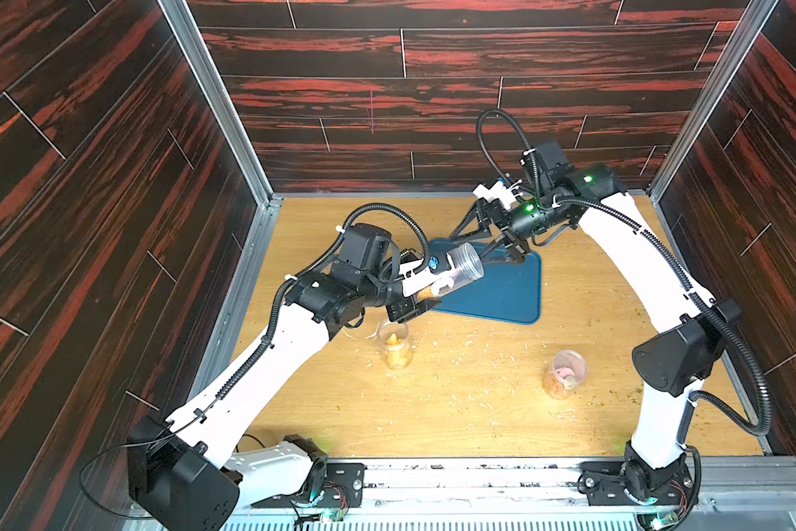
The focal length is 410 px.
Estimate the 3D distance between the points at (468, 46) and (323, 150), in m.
0.483
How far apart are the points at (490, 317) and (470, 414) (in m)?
0.223
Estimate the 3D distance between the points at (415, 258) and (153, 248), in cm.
52.1
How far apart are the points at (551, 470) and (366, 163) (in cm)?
87.1
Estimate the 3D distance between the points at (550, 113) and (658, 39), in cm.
26.9
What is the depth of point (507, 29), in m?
0.861
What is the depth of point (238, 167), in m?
1.133
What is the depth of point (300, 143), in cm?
109.6
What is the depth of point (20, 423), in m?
0.529
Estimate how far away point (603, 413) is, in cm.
83.4
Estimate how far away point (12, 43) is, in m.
0.528
